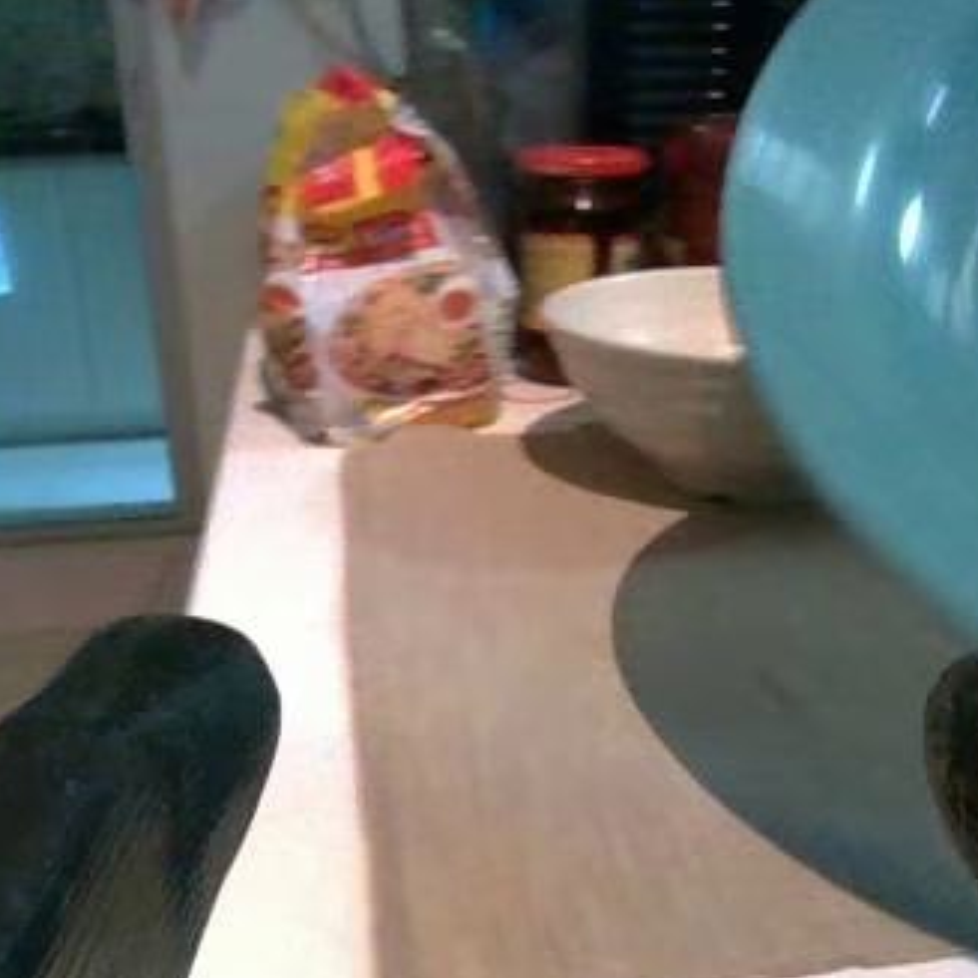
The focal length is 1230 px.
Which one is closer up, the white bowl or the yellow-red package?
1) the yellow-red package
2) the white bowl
2) the white bowl
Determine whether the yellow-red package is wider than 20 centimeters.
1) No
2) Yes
1) No
